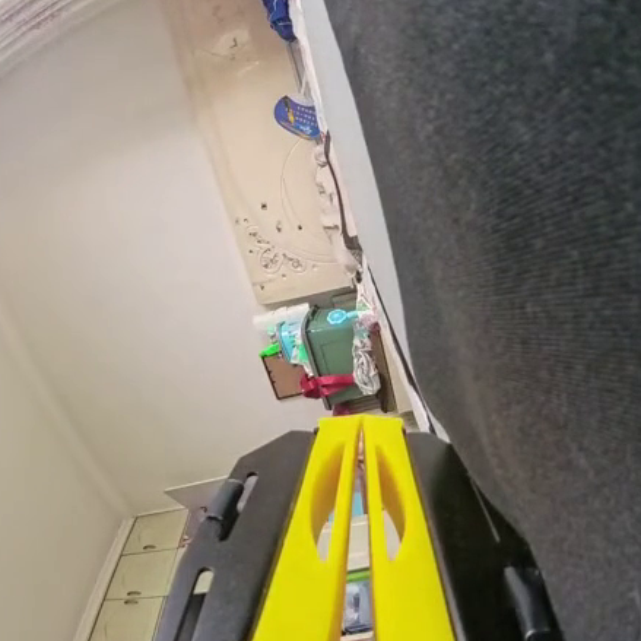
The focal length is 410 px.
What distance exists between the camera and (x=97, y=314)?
113.05 inches

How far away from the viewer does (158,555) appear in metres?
3.088

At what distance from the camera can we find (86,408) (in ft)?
10.345

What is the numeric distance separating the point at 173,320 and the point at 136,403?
2.678ft

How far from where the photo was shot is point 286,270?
269.3 cm

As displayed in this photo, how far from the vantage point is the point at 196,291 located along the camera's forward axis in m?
2.820

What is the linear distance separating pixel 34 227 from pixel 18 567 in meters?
2.454

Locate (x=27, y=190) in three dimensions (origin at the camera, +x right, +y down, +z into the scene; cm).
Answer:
(-209.5, -102.6, 253.2)

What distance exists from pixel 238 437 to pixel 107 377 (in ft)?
3.857

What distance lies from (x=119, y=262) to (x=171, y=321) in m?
0.571

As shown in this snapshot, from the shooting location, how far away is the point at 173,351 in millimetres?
2973

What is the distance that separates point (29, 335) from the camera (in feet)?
9.574

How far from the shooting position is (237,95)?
2337 mm

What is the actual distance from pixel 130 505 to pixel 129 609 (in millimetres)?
1129

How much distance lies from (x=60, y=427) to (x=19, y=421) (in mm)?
446

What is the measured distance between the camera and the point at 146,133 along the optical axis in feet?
8.091

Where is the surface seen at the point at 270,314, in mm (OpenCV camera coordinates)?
(-340, -45, 2810)

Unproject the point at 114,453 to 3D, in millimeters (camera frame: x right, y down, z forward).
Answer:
(-1880, 1101, 3317)

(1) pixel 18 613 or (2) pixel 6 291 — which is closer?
(1) pixel 18 613

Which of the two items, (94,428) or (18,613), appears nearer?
(18,613)
